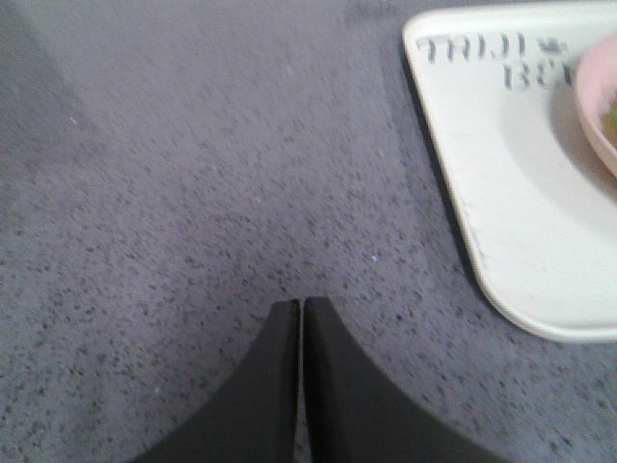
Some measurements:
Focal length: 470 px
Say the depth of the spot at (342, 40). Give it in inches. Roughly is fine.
15 inches.

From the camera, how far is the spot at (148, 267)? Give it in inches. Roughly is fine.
10 inches.

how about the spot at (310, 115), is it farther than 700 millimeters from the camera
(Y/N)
N.

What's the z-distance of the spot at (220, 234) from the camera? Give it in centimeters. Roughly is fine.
26 centimeters.

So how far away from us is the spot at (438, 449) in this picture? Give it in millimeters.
61 millimeters.

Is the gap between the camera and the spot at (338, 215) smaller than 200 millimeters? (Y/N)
N.

